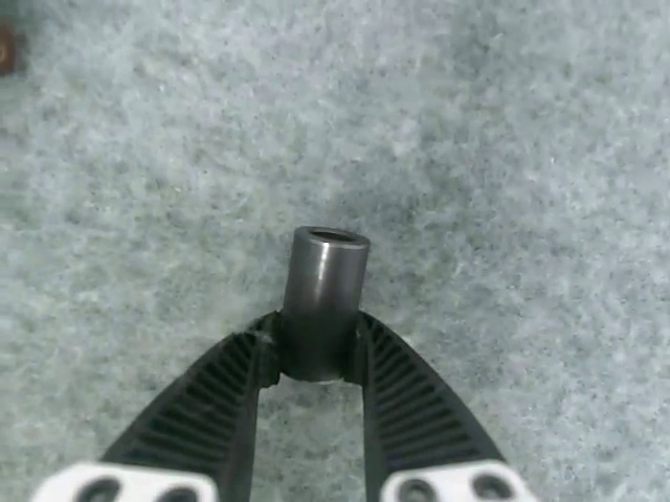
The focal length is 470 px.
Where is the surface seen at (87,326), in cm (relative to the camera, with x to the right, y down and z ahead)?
(-7.0, 2.1, 12.9)

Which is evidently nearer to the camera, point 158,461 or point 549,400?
point 158,461

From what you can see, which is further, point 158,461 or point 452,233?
point 452,233

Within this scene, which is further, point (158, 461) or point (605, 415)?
point (605, 415)

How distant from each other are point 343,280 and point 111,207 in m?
0.069

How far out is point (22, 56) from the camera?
0.126 metres

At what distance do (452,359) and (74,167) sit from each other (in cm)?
12.2

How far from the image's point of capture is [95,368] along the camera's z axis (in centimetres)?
13.0

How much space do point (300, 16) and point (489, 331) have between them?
0.110m

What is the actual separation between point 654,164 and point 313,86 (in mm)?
115

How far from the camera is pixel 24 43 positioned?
126 mm

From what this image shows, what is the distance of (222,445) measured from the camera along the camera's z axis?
84 mm

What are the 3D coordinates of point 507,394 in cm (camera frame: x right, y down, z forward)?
(5.1, 4.5, 14.9)

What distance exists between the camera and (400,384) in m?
0.100

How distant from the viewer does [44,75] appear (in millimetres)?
127

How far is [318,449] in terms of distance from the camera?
13.9 centimetres

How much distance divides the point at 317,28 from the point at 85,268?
0.310 feet

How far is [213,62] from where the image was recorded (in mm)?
134

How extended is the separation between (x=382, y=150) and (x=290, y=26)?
4.4cm

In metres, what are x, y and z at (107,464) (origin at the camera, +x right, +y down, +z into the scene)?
(-0.038, 0.034, 0.076)

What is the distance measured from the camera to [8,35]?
11.8cm
